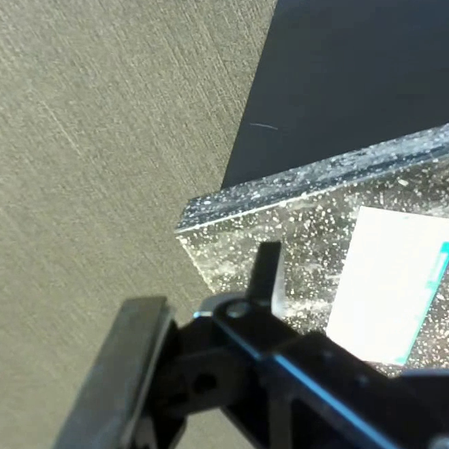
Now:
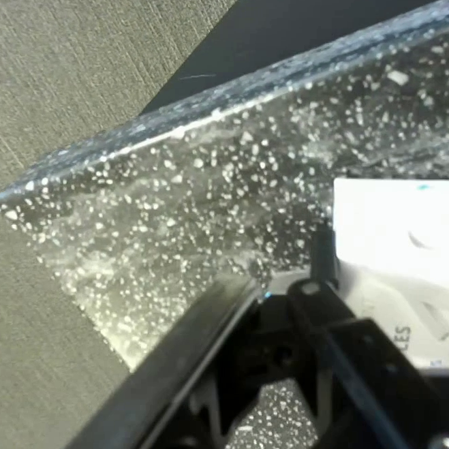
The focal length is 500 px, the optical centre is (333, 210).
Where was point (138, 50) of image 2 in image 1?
[174, 37]
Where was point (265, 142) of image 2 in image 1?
[329, 210]
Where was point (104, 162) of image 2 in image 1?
[240, 216]
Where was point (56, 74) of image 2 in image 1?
[100, 55]
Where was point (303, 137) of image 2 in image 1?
[350, 208]
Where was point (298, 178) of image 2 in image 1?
[345, 228]
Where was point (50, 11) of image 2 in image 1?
out of view
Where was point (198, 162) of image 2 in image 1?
[291, 218]
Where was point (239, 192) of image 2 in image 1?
[312, 234]
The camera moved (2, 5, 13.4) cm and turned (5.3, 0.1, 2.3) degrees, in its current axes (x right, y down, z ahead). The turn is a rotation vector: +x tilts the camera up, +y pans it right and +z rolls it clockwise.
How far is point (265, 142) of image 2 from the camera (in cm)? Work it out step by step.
Same point in image 1: (329, 210)
Lens distortion: small
Without the rotation = (329, 210) rotated by (-5.3, -0.1, -2.3) degrees = (329, 257)
Shift in y = 257 - 142 = 115 px
Pixels from centre = 257 - 210 = 47 px
Depth = (focal length * move down - pixels from centre * move ahead) / shift = (500 * 5 - 47 * 13.4) / 115 = (2500 - 629.8) / 115 = 1870.2 / 115 = 16.3 cm
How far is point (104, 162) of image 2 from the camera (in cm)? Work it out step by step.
Same point in image 1: (240, 216)
Lens distortion: small
Without the rotation = (240, 216) rotated by (-5.3, -0.1, -2.3) degrees = (240, 266)
Shift in x = 240 - 104 = 136 px
Pixels from centre = 240 - 333 = -93 px
Depth = (focal length * move right - pixels from centre * move ahead) / shift = (500 * 2 - (-93) * 13.4) / 136 = (1000 - (-1246.2)) / 136 = 2246.2 / 136 = 16.5 cm
